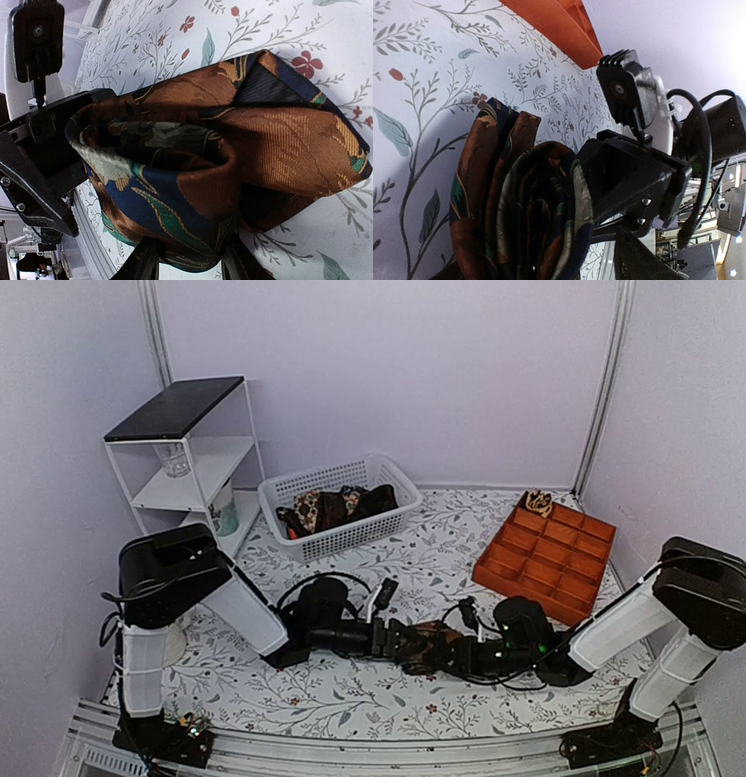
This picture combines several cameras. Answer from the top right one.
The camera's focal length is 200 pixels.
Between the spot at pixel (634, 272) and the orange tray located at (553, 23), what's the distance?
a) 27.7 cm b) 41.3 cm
a)
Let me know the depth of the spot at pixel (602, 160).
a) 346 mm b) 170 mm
b)
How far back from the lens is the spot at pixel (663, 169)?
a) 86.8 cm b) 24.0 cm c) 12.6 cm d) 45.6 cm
c)
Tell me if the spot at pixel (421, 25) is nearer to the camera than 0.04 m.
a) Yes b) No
b)
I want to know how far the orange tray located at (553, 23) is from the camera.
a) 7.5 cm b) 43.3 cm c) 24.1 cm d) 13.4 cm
c)
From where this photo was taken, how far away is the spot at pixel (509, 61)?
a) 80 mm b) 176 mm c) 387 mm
b)
